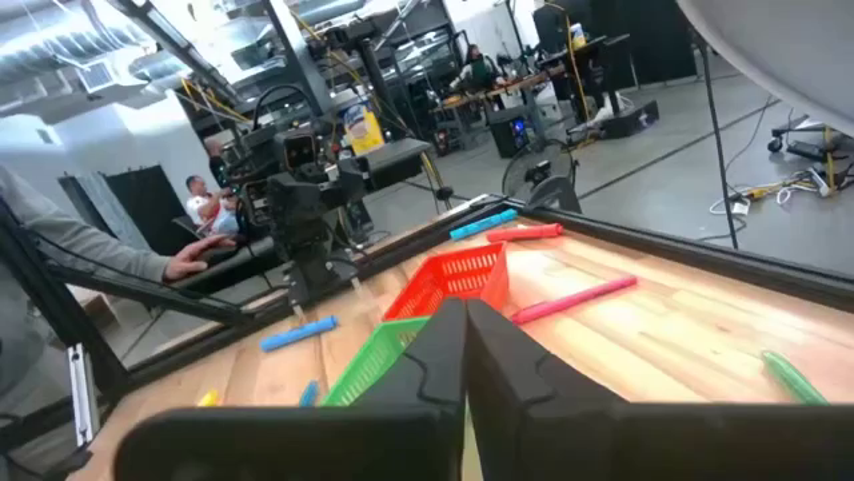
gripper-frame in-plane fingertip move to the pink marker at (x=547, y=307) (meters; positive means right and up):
(0.12, -0.17)
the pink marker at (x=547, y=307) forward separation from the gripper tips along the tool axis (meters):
0.31
